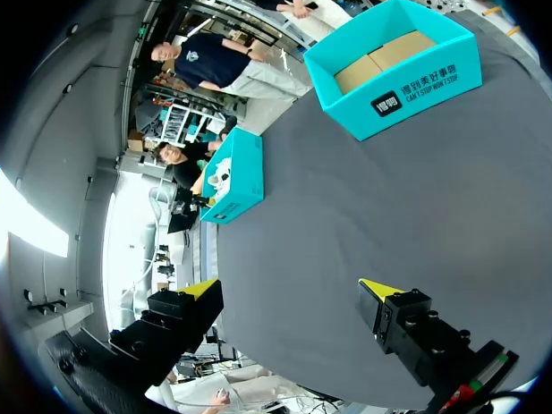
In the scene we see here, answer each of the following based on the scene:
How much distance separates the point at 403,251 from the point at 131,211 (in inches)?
196.17

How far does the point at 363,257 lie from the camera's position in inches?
13.71

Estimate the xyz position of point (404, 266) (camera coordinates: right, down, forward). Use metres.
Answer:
(0.235, 0.109, 0.273)

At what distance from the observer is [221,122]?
3.264m

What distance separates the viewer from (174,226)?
1528mm

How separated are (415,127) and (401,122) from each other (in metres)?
0.038

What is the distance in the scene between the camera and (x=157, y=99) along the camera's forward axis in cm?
238.1

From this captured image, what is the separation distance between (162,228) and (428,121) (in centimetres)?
451.9

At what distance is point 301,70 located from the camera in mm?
2060

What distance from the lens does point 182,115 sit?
2.976 metres

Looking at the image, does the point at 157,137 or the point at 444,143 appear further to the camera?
the point at 157,137

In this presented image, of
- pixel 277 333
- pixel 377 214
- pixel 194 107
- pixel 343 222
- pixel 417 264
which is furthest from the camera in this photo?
pixel 194 107

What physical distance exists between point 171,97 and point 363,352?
371.1 centimetres

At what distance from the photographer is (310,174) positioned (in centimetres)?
51.6

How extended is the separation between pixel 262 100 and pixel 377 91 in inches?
117.69

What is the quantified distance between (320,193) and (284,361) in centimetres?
54.7

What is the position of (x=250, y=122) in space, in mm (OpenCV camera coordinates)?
(-459, -1432, 2963)

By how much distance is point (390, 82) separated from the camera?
0.230 meters

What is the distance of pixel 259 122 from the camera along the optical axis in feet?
8.720

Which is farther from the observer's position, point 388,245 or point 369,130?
point 369,130

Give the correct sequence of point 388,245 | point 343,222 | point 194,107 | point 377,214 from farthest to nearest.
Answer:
point 194,107 → point 343,222 → point 377,214 → point 388,245

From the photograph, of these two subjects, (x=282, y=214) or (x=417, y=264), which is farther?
(x=282, y=214)

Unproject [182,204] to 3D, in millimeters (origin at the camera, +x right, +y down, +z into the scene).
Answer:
(-419, -15, 763)
